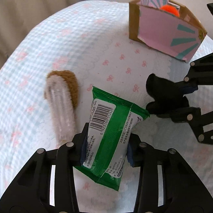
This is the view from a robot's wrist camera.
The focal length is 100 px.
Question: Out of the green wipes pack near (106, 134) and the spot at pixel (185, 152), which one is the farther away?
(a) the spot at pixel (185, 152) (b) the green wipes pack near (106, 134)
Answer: a

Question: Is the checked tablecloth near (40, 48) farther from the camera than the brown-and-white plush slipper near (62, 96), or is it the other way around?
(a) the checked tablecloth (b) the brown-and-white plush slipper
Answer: a

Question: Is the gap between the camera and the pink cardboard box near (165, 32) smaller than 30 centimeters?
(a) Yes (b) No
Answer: a

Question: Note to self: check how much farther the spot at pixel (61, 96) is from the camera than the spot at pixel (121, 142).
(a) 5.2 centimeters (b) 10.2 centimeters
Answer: a

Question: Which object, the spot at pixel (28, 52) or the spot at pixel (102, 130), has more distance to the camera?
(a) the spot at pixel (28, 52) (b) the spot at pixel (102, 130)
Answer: a

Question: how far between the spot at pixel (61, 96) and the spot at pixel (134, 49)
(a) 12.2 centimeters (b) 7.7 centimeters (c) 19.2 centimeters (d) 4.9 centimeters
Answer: c

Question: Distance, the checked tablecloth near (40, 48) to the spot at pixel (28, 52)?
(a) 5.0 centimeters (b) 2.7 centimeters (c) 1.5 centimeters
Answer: a

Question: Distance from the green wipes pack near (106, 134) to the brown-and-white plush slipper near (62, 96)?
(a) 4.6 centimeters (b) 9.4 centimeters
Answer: b

